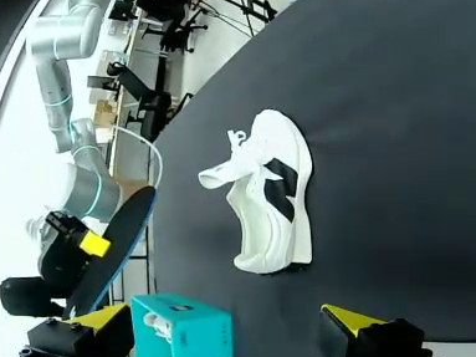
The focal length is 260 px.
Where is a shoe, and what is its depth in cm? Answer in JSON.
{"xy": [269, 167], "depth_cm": 41.5}
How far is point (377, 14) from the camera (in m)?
0.29
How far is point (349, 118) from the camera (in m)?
0.36
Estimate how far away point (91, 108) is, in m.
3.20
